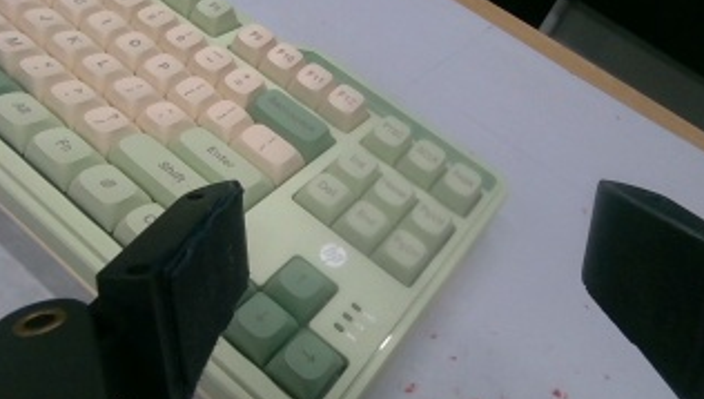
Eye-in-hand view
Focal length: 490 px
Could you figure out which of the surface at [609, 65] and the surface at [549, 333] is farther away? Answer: the surface at [609, 65]
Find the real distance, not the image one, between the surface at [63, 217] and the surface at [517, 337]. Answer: 7.2 inches
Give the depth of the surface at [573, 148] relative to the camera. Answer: 12.8 inches
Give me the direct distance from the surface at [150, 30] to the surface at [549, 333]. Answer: 9.1 inches
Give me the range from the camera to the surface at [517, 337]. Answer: 8.3 inches
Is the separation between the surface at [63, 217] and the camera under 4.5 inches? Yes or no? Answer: no
